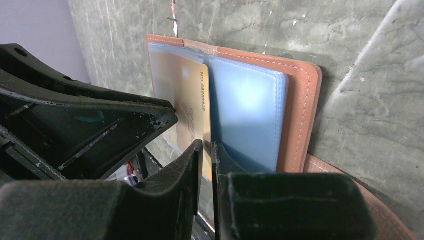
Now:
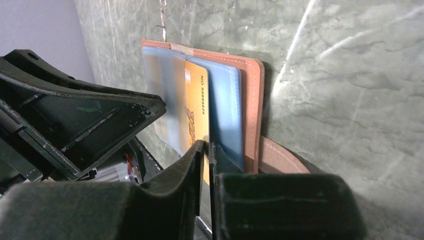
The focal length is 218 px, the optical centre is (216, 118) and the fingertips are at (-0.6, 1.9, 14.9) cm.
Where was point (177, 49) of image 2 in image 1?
[193, 46]
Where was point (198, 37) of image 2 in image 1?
[223, 33]
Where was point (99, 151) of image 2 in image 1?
[101, 165]
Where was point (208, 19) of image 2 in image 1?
[237, 11]
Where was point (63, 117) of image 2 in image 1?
[60, 129]
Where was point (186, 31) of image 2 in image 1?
[206, 25]
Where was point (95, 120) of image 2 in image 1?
[97, 131]
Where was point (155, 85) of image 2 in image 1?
[164, 86]
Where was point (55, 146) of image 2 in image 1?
[50, 164]
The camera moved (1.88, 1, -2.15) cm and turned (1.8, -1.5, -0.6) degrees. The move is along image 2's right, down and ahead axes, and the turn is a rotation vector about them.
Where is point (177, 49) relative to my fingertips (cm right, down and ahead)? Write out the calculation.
In image 1: (193, 46)
Lens distortion: small
Without the rotation = (193, 46) rotated by (-1.8, 1.5, 0.6) degrees = (200, 53)
Disparity in x = 200 - 177 = 23 px
Pixels from centre = 200 - 216 = -16 px
Depth = (focal length · move right - pixels from centre · move ahead) / disparity = (218 · 1.88 - (-16) · (-2.15)) / 23 = (409.84 - 34.4) / 23 = 375.44 / 23 = 16.3 cm
Right of the camera = (x - centre x) · depth / focal length = (177 - 216) · 16.3 / 218 = -2.9 cm
Down from the camera = (y - centre y) · depth / focal length = (49 - 118) · 16.3 / 218 = -5.2 cm
Offset = (right, down, depth) - fingertips = (-2.9, -5.2, 16.3) - (-0.6, 1.9, 14.9) = (-2.3, -7.1, 1.4) cm
Between the fingers? no
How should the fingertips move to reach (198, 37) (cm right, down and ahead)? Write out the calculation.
In image 1: (223, 33)
Lens distortion: small
Without the rotation = (223, 33) rotated by (-1.8, 1.5, 0.6) degrees = (229, 41)
Disparity in x = 229 - 198 = 31 px
Pixels from centre = 229 - 216 = 13 px
Depth = (focal length · move right - pixels from centre · move ahead) / disparity = (218 · 1.88 - 13 · (-2.15)) / 31 = (409.84 - (-27.95)) / 31 = 437.79 / 31 = 14.1 cm
Right of the camera = (x - centre x) · depth / focal length = (198 - 216) · 14.1 / 218 = -1.2 cm
Down from the camera = (y - centre y) · depth / focal length = (37 - 118) · 14.1 / 218 = -5.2 cm
Offset = (right, down, depth) - fingertips = (-1.2, -5.2, 14.1) - (-0.6, 1.9, 14.9) = (-0.6, -7.1, -0.8) cm
Between the fingers? no
